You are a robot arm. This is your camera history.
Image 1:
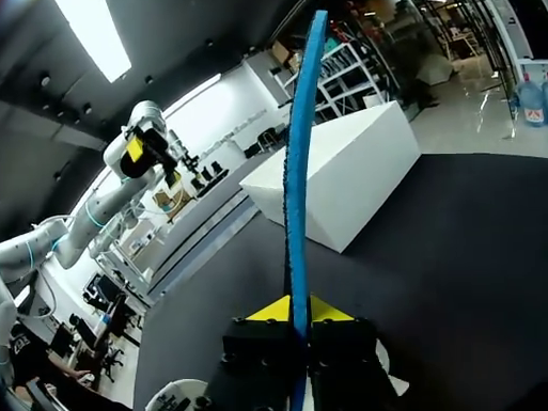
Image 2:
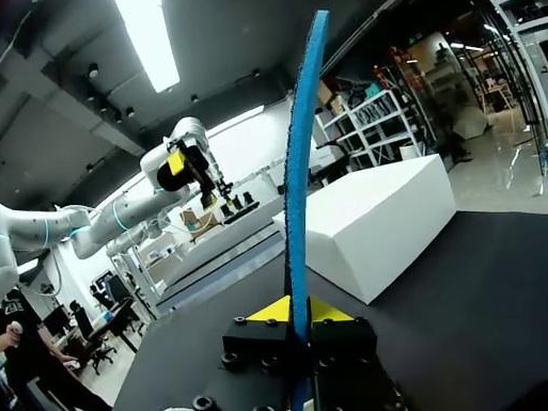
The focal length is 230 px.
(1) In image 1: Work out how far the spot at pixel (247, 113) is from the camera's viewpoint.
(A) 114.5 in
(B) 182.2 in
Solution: B
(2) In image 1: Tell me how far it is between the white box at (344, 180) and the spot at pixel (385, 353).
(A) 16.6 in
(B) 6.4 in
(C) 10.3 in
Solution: C
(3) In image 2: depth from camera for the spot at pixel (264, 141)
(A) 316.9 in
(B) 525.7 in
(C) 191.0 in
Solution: C
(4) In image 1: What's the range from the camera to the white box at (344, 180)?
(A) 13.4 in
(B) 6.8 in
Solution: A
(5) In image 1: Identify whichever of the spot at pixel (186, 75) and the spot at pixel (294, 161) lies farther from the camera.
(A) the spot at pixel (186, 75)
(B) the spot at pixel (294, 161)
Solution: A
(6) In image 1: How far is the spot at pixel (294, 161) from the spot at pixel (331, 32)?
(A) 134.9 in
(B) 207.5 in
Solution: A
